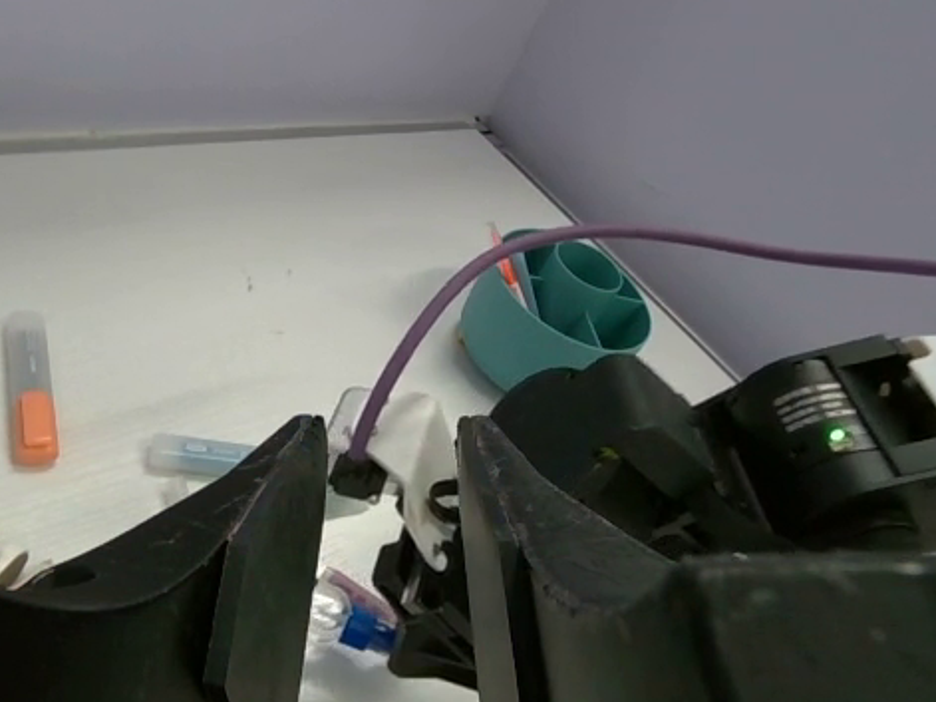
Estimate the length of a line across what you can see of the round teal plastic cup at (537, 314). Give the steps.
Physical span ≈ 16.0 cm
Edges: (462, 337), (633, 286)
Span in pixels = √((633 - 462)² + (337 - 286)²) = 178 px
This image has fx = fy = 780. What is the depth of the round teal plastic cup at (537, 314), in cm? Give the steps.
Depth = focal length × physical span / span in pixels = 780 × 16.0 / 178 = 70.1 cm
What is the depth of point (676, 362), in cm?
81.5
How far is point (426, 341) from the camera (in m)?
0.677
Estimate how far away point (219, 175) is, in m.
0.727
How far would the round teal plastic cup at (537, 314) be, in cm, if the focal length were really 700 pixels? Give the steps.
Depth = focal length × physical span / span in pixels = 700 × 16.0 / 178 = 62.9 cm
